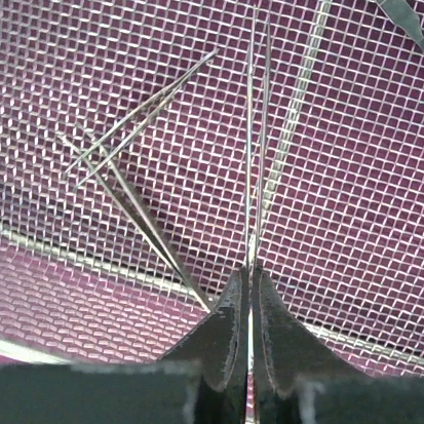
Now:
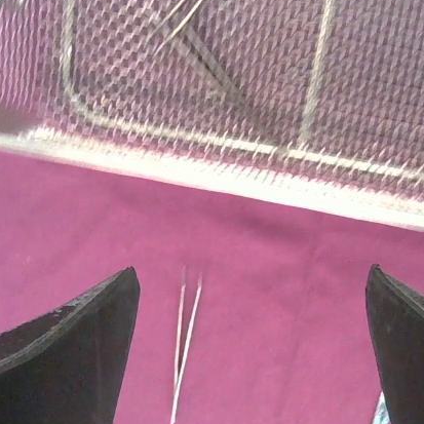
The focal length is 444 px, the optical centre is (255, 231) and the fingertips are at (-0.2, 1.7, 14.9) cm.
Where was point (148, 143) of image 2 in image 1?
[69, 270]
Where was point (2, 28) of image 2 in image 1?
out of view
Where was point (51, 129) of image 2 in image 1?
out of view
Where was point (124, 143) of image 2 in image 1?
[43, 266]
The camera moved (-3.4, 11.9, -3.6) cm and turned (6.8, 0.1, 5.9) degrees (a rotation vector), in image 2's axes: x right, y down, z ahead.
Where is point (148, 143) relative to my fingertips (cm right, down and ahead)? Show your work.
Match in image 1: (69, 270)
Lens distortion: small
With the camera's turn undone = (69, 270) rotated by (-6.8, -0.1, -5.9) degrees = (72, 343)
Shift in y = 343 − 143 = 200 px
Pixels from centre = 343 − 231 = 112 px
Depth = (focal length × move down − pixels from centre × move ahead) / shift = (444 × 11.9 − 112 × (-3.6)) / 200 = (5283.6 − (-403.2)) / 200 = 5686.8 / 200 = 28.4 cm
Right of the camera = (x − centre x) × depth / focal length = (148 − 255) × 28.4 / 444 = -6.8 cm
Down from the camera = (y − centre y) × depth / focal length = (143 − 231) × 28.4 / 444 = -5.6 cm
From the fingertips = (right, down, depth) − fingertips = (-6.8, -5.6, 28.4) − (-0.2, 1.7, 14.9) = (-6.6, -7.3, 13.5) cm
Between the fingers? no
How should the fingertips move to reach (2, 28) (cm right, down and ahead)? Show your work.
Match in image 1: out of view, so can't triangulate
Estimated depth ≈ 23.3 cm
Right of the camera ≈ -13.4 cm
Down from the camera ≈ -10.8 cm
From the fingertips = (right, down, depth) − fingertips = (-13.4, -10.8, 23.3) − (-0.2, 1.7, 14.9) = (-13.2, -12.5, 8.4) cm
Between the fingers? no
